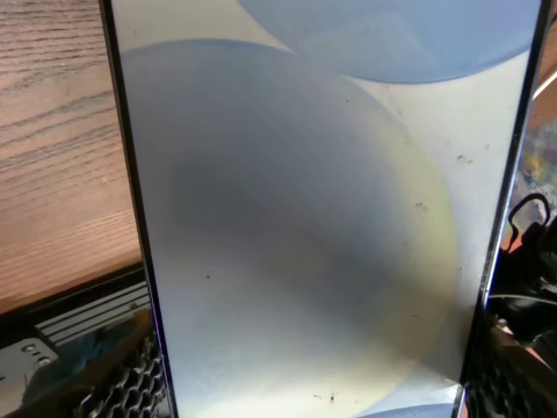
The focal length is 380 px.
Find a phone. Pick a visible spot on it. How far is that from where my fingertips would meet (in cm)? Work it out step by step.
Where the fingertips would meet: pixel (297, 343), depth ~ 9.5 cm
Phone: pixel (322, 115), depth ~ 7.0 cm
Ahead = object depth - fingertip depth = 7.0 - 9.5 = -2.5 cm
Right of the fingertips ~ 0.5 cm
Down from the fingertips ~ -5.1 cm
Distance = sqrt(ahead**2 + right**2 + down**2) = sqrt((-2.5)**2 + 0.5**2 + (-5.1)**2) = 5.7 cm
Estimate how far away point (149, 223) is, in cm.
7.7
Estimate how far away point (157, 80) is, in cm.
6.7
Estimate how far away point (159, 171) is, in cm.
7.3
